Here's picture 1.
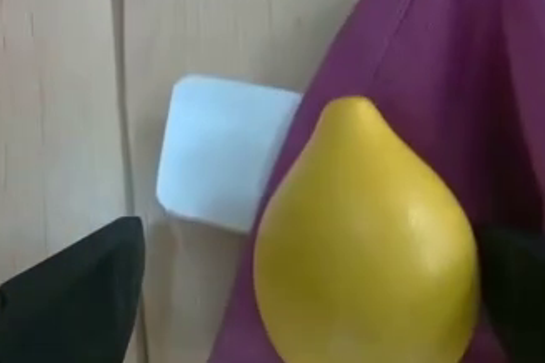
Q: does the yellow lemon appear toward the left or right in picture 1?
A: Right.
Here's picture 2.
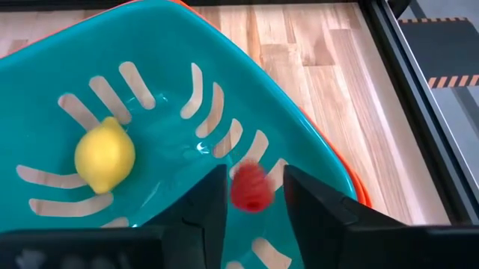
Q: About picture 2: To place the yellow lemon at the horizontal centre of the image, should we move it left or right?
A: Right.
